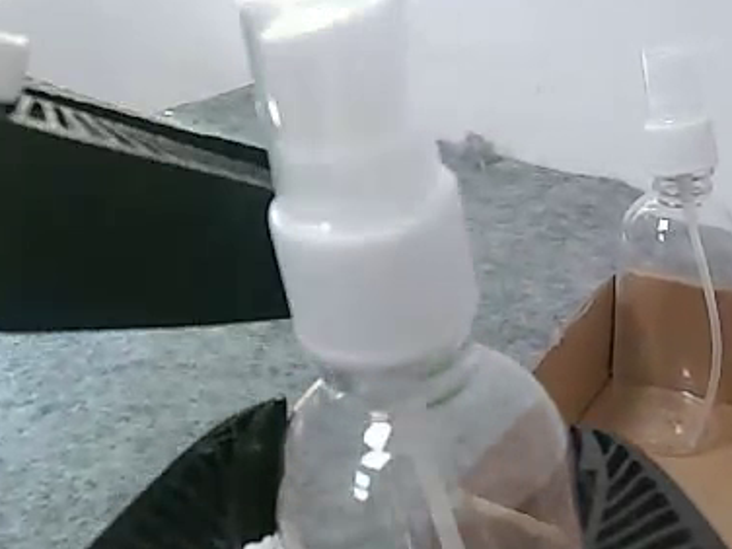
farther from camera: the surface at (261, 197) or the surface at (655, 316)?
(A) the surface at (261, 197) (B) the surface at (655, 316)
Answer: B
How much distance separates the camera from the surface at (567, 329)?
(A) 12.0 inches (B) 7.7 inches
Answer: A
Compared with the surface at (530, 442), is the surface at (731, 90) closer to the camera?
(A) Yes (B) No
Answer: B
